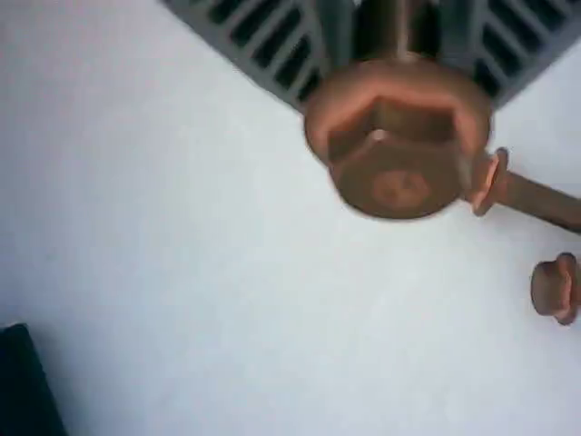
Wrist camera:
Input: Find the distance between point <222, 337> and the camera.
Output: 146 mm
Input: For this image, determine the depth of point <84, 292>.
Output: 145 mm
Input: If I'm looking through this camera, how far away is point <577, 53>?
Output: 149 mm
